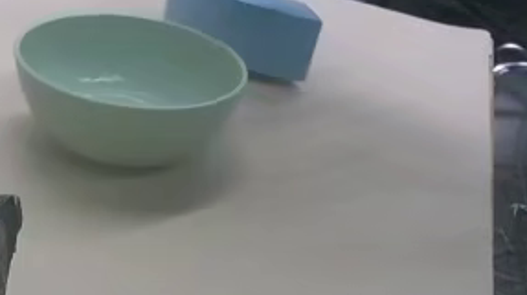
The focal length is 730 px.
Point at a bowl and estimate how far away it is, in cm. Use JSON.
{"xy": [129, 81], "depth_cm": 45.1}
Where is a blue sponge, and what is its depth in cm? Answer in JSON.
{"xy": [254, 22], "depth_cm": 50.1}
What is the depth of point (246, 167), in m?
0.432
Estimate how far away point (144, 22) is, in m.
0.447
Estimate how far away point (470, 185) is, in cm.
45.2
